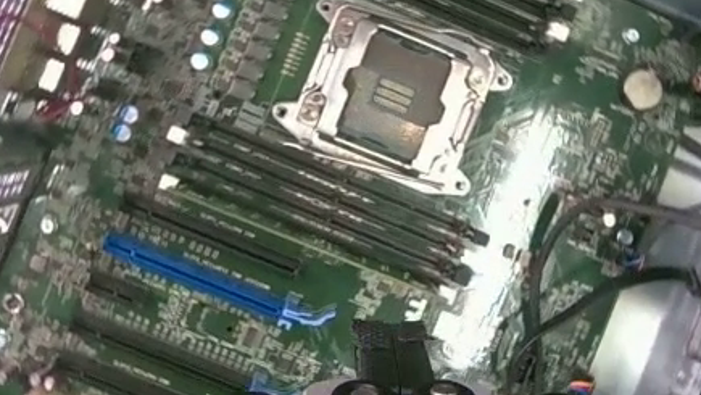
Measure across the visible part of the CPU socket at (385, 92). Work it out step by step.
True size ≈ 8.3 cm
Edge pixels: (315, 63), (473, 128)
Size in pixels = √((473 − 315)² + (128 − 63)²) = 171 px
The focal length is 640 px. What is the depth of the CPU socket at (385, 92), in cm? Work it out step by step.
Distance from the camera = focal length × true size / size in pixels = 640 × 8.3 / 171 = 31.1 cm
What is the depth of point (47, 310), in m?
0.30
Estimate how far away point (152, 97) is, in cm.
30.7
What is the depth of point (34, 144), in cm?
29.4
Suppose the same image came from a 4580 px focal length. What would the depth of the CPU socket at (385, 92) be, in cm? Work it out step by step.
Distance from the camera = focal length × true size / size in pixels = 4580 × 8.3 / 171 = 222.3 cm
